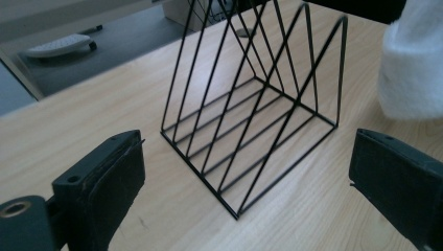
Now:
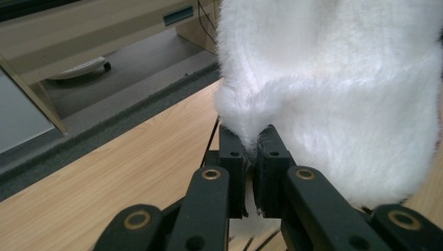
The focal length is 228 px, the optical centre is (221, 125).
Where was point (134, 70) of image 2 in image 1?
[120, 50]
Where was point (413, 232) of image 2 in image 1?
on the gripper
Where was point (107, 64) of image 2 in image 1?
[92, 43]
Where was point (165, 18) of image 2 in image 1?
out of view
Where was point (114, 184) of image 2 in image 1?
[94, 112]
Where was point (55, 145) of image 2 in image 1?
hidden
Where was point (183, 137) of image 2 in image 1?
[163, 75]
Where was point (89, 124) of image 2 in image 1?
hidden
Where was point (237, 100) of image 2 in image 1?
out of view
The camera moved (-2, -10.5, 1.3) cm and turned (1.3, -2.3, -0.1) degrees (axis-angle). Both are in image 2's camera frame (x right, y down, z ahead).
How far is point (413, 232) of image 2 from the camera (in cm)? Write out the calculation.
Match in image 1: it moves with the camera, so can't triangulate
Estimated depth ~ 4.8 cm
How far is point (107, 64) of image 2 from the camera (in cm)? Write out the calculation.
Match in image 1: (92, 43)
Lens distortion: small
Corrected for the turn = (92, 43) rotated by (-1.3, 2.3, 0.1) degrees = (105, 50)
Disparity in y = 50 - 64 = -14 px
Pixels from centre = 50 - 125 = -75 px
Depth = (focal length * move down - pixels from centre * move ahead) / disparity = (228 * (-10.5) - (-75) * 1.3) / (-14) = (-2394 - (-97.5)) / (-14) = -2296.5 / (-14) = 164.0 cm
